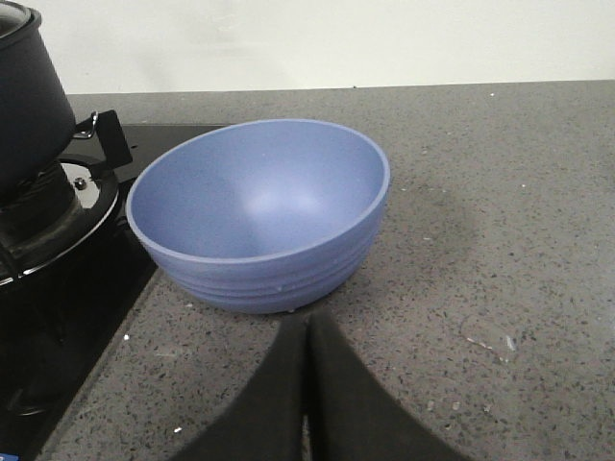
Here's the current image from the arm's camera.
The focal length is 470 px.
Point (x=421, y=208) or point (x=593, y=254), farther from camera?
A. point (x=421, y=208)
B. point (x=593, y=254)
A.
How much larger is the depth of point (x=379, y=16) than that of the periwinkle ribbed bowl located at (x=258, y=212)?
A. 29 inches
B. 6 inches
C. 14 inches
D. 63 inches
B.
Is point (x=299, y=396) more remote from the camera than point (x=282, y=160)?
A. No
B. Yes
A.
